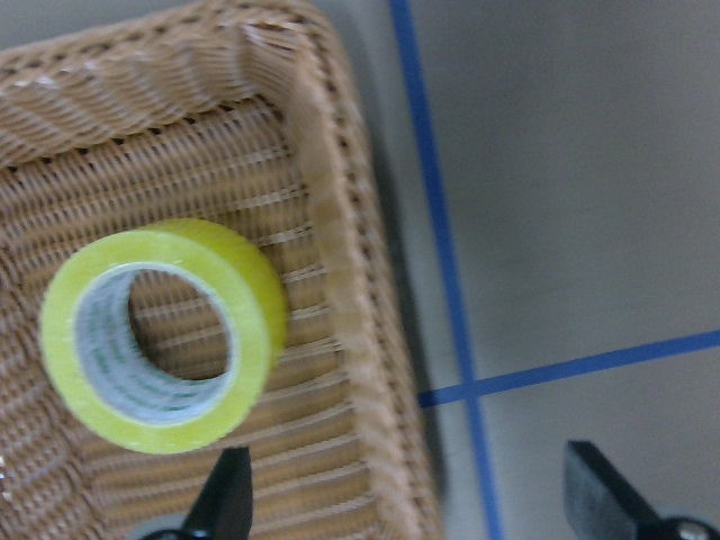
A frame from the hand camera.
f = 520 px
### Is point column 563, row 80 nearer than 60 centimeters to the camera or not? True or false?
True

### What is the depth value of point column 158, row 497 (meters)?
0.317

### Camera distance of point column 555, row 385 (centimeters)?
31.4

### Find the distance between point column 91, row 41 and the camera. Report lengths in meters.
0.204

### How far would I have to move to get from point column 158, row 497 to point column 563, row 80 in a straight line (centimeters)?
33.6

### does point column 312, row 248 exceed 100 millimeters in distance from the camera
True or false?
True

